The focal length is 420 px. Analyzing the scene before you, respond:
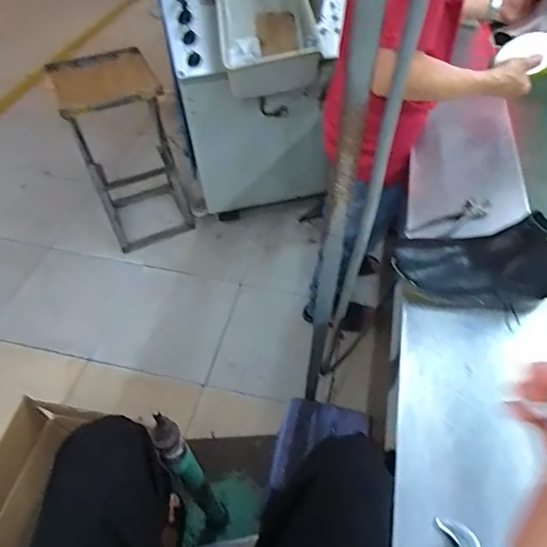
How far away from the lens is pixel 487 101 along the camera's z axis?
105.9cm

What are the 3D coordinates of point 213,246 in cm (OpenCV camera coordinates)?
(-24.7, -12.1, 179.4)

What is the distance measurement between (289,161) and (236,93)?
48.3 centimetres

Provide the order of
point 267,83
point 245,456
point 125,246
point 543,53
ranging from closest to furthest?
point 543,53
point 267,83
point 245,456
point 125,246

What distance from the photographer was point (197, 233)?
5.941 ft

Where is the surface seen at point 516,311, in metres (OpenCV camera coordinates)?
(0.390, 0.059, 0.662)

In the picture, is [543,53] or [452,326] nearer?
[452,326]

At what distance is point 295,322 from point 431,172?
0.91 metres

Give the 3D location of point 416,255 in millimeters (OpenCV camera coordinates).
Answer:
(236, -31, 680)

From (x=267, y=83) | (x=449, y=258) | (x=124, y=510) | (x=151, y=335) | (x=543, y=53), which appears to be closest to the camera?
(x=124, y=510)

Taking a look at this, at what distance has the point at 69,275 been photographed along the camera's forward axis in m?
1.69

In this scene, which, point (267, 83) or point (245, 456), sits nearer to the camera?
point (267, 83)

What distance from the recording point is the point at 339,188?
0.52m

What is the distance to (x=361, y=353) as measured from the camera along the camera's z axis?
144.5cm

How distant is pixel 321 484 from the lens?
0.52 m

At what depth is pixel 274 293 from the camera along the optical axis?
1668mm

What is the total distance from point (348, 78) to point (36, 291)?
5.261ft

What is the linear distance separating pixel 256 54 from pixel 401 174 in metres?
0.58

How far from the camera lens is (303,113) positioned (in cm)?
144.1

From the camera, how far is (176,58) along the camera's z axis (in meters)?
1.23

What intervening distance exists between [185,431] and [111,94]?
3.674 ft

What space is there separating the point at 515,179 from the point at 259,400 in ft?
3.30

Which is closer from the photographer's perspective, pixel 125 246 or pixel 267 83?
pixel 267 83
